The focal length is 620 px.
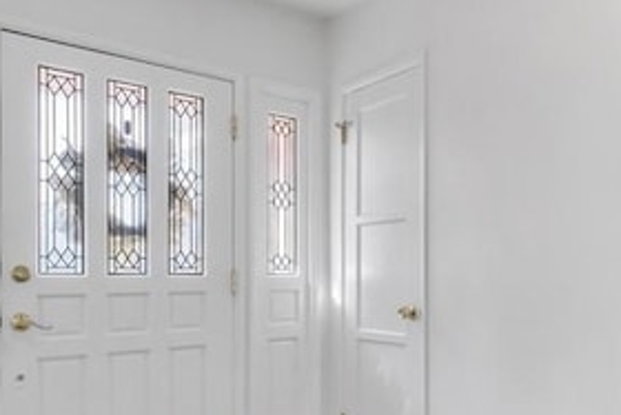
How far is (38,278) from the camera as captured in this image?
119 inches

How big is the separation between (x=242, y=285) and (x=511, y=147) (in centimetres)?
165

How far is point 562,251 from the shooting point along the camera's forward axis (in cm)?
224

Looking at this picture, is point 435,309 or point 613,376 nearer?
point 613,376

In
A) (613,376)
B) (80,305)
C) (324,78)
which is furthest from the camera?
(324,78)

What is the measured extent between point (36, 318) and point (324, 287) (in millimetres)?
1440

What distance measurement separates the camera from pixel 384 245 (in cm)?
328

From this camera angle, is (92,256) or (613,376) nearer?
(613,376)

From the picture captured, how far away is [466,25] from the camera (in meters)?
2.83

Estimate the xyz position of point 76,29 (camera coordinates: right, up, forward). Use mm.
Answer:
(-1002, 779, 3233)

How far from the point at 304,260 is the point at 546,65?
6.02ft

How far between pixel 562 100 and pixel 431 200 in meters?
0.85

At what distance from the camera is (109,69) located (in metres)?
3.28

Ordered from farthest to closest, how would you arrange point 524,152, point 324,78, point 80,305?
point 324,78
point 80,305
point 524,152

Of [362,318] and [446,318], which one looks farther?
[362,318]

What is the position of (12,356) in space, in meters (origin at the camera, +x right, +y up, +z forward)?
(-1.22, -0.65, 2.94)

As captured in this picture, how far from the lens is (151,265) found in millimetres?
3266

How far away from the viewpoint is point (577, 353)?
7.00ft

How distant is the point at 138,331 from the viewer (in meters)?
3.21

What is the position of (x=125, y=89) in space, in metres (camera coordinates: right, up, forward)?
(-0.83, 0.54, 3.32)

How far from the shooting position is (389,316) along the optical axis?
3.21 meters

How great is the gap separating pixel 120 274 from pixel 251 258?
65 cm

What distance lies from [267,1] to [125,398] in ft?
7.22
